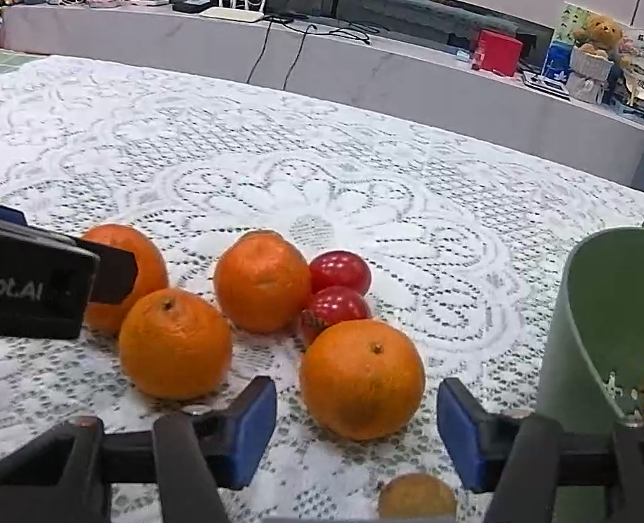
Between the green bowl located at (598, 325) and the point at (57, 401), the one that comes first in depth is the point at (57, 401).
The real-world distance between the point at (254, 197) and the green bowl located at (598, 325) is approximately 228 mm.
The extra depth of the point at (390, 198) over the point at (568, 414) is 244 mm.
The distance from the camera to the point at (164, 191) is 334 mm.
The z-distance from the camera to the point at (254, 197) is 347 mm.
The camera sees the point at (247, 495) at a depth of 168 mm.
